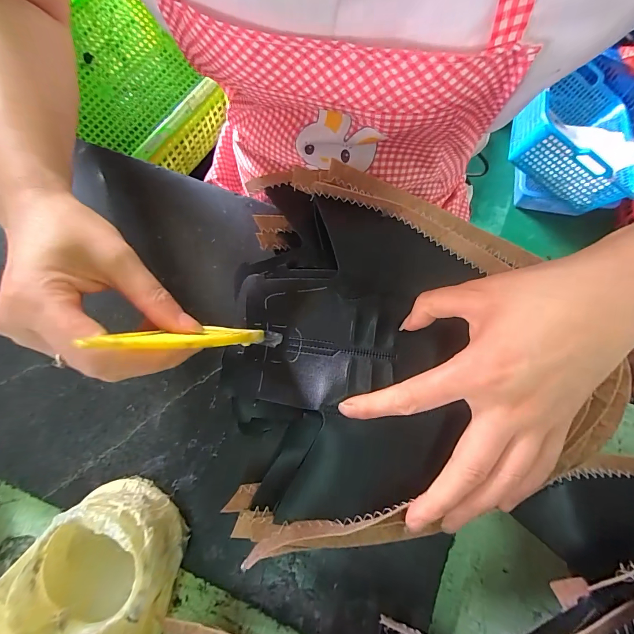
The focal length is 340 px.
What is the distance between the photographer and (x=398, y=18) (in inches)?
6.56

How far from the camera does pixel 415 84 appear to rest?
0.192 metres

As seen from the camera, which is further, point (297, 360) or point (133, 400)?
point (133, 400)

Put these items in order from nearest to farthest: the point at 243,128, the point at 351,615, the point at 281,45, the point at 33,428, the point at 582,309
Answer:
the point at 582,309
the point at 281,45
the point at 351,615
the point at 33,428
the point at 243,128

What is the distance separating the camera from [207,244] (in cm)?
31.5

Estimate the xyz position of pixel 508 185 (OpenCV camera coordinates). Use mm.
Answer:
(645, -444, 1145)

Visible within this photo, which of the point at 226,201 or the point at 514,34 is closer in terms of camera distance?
the point at 514,34

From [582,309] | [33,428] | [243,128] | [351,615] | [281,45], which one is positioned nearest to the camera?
[582,309]

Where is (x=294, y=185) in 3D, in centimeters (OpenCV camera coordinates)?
(-1.7, -9.6, 24.8)

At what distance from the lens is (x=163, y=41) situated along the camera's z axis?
65.9 cm

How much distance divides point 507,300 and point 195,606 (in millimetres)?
307

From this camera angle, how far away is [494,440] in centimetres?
18.0

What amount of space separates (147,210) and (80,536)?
0.285 meters

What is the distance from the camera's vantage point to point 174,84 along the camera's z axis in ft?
2.200

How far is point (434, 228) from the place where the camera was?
0.841 ft

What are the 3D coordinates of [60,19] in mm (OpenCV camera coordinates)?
(-211, -244, 279)

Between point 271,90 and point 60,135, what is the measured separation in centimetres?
14.8

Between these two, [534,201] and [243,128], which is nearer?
[243,128]

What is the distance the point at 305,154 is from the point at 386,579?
0.342m

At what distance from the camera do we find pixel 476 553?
0.261 metres

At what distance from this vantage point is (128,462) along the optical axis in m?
0.262

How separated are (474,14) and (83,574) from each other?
38.6 centimetres
